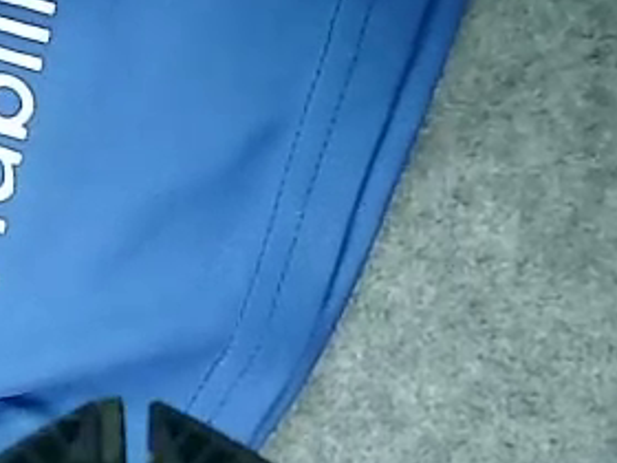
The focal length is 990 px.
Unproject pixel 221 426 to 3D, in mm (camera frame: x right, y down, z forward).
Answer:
(-20, 46, 230)

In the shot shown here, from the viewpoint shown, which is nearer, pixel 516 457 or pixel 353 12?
pixel 353 12

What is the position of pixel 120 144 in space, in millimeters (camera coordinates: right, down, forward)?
(-42, -19, 217)

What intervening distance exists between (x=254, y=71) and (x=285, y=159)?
0.066 ft

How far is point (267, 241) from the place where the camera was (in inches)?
8.71

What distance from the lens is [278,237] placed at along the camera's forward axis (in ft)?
0.72

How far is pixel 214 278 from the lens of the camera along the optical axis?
0.22m

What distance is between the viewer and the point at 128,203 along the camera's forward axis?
220 millimetres

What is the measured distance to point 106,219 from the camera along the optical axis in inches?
8.71

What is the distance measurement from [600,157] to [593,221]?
13mm

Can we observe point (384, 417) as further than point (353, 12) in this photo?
Yes

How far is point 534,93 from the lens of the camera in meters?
0.21

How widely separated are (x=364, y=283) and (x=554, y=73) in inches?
2.29

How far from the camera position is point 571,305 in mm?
223

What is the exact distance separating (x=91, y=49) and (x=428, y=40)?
0.07 m

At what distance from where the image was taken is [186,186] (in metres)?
0.22

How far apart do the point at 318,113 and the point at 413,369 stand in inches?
2.40

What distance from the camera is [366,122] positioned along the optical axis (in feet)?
0.70

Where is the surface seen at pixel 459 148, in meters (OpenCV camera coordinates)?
(0.031, -0.017, 0.217)

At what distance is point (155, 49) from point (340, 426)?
9.5 cm
